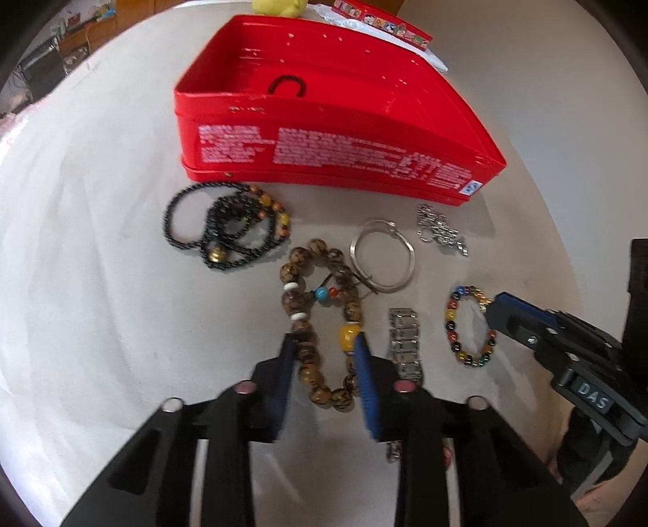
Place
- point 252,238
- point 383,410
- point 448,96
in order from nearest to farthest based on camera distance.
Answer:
point 383,410
point 252,238
point 448,96

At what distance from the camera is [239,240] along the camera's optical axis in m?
0.14

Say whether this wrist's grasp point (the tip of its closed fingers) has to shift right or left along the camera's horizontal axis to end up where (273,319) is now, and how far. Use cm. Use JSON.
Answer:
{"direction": "left", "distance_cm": 2.7}

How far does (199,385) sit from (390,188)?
182 mm

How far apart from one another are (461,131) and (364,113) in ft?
0.54

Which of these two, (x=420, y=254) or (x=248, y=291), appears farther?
(x=420, y=254)

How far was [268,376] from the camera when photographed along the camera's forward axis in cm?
8.7

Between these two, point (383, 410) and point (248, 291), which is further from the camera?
point (248, 291)

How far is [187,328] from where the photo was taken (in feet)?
0.37

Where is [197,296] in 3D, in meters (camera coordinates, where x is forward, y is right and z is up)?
(0.120, -0.067, -0.011)

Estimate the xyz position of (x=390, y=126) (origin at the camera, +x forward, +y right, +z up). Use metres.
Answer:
(0.120, 0.038, 0.086)

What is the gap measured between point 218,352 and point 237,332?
0.049ft

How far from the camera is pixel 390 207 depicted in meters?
0.18

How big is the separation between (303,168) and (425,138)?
0.266ft

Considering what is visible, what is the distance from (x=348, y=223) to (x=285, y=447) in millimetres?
141

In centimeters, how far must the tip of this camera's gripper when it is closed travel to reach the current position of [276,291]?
3.7

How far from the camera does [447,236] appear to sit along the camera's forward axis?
188 mm

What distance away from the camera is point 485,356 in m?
0.16

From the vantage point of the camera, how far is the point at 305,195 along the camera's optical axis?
0.16 metres

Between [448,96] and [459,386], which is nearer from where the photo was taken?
[459,386]

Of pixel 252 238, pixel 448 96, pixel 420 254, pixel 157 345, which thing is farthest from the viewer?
pixel 448 96

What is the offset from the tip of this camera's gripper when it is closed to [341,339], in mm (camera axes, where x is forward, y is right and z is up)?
(3, 9, 1)

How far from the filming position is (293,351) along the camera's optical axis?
11.0 centimetres

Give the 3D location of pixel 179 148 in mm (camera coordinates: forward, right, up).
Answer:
(145, -109, 96)

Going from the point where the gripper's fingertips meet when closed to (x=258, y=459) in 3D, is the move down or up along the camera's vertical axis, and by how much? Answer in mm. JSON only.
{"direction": "down", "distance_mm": 59}

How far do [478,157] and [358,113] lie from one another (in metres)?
0.10

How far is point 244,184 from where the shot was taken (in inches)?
5.93
